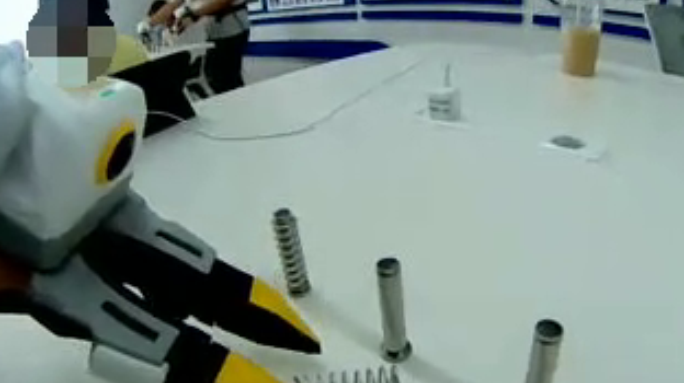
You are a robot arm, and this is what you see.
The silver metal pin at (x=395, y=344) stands 57 millimetres high.
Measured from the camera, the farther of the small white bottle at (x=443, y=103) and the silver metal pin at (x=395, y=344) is the small white bottle.
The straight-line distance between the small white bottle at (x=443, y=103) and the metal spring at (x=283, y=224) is 358 millimetres.
